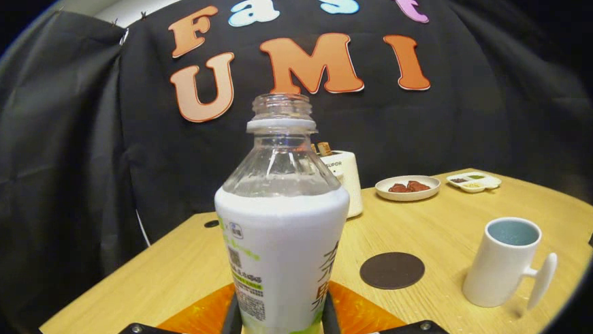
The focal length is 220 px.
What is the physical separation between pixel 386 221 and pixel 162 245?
54.8cm

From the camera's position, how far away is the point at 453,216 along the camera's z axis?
0.38 metres

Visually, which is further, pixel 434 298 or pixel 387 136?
pixel 387 136

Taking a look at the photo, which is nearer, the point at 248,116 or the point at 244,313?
the point at 244,313

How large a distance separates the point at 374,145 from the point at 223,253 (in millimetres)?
602

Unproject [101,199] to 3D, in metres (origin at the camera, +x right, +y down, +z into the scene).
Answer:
(-0.729, 0.115, 0.592)

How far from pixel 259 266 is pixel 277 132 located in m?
0.06

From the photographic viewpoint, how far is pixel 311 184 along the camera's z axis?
0.09 m

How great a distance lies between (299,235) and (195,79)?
0.87 meters

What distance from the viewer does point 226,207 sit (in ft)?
0.27

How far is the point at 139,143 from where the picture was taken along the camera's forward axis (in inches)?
29.23

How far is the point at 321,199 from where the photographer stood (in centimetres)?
8.3

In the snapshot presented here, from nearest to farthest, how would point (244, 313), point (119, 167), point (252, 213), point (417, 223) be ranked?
1. point (252, 213)
2. point (244, 313)
3. point (417, 223)
4. point (119, 167)

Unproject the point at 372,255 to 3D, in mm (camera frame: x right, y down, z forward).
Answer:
(127, 162, 325)

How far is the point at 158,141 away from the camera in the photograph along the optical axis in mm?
762

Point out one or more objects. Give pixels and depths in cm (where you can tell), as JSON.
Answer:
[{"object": "white cup", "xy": [503, 262]}, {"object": "dark round coaster", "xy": [392, 270]}, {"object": "table", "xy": [168, 275], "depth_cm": 33.3}, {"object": "bottle", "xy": [280, 241], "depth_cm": 7.7}]

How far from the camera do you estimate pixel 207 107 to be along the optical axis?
29.34 inches

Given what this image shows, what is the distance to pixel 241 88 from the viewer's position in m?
0.73
